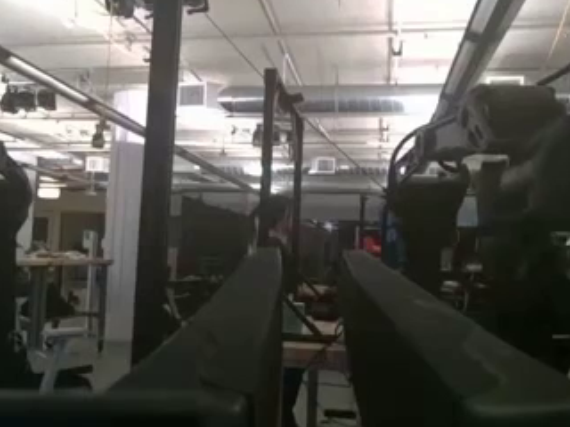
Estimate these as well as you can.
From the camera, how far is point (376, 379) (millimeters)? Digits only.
84
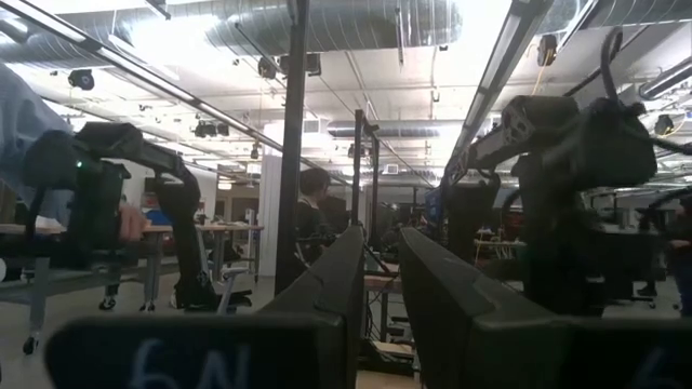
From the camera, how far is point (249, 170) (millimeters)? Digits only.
5170
